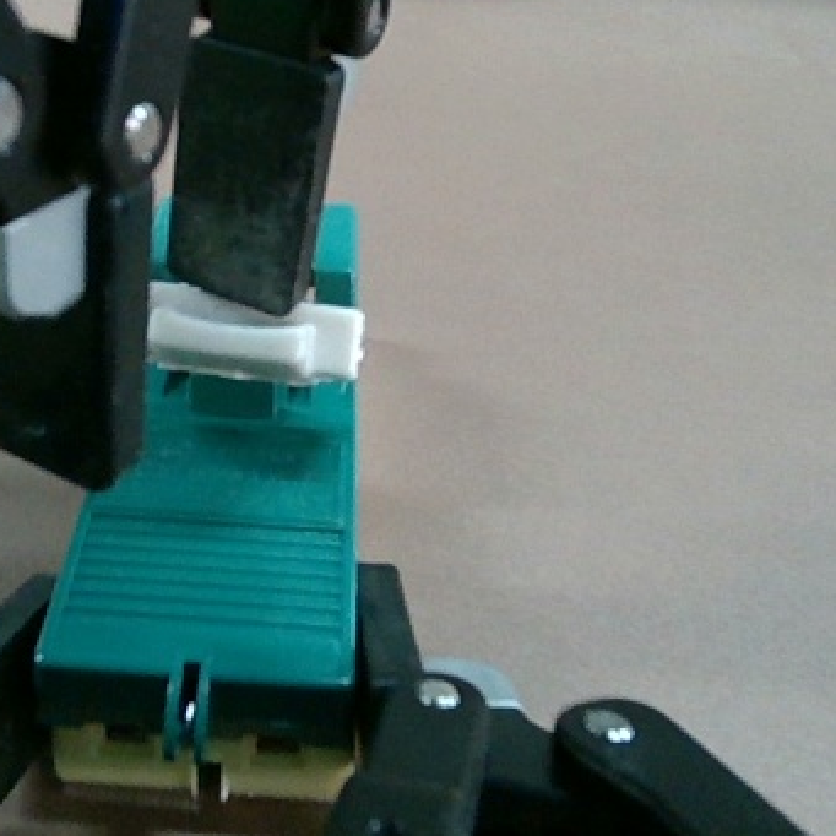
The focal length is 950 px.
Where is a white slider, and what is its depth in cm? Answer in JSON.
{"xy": [197, 329], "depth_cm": 14.6}
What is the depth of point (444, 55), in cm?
41.0
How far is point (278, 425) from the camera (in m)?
0.161
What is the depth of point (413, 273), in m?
0.261
